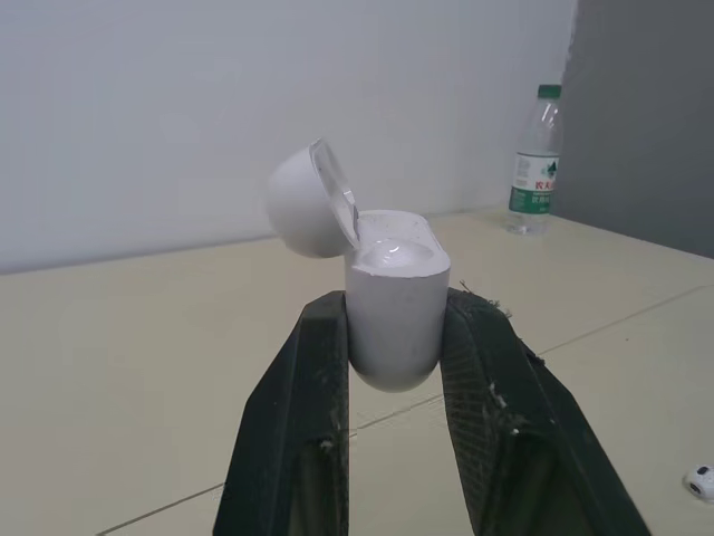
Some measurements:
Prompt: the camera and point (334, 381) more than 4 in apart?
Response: No

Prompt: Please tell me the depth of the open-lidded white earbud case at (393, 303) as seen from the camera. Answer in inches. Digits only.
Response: 3.1

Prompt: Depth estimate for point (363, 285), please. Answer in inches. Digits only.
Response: 3.2

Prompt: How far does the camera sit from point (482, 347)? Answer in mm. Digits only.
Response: 70

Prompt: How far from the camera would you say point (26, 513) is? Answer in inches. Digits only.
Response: 8.6

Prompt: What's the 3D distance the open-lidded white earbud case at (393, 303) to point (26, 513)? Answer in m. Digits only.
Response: 0.250

